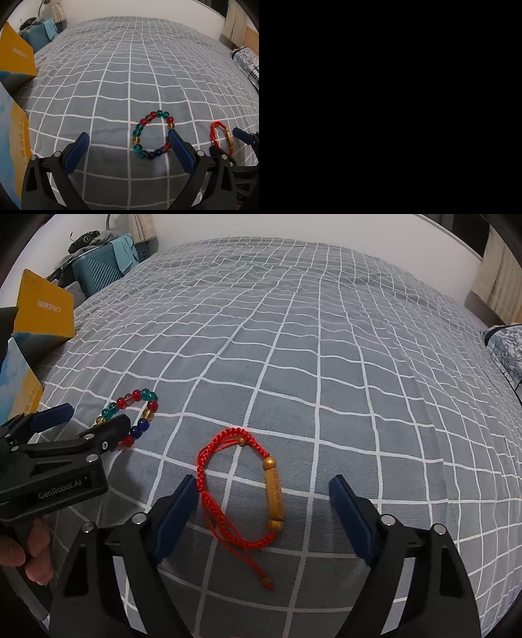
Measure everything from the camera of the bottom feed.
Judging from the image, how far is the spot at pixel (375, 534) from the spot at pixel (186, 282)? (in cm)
59.1 cm.

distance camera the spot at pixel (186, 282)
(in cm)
39.3 cm.

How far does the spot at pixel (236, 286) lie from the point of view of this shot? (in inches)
14.3 in.

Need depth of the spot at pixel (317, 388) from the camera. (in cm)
16.5 cm.

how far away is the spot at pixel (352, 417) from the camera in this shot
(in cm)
15.0 cm.

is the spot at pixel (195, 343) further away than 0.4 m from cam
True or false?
False.

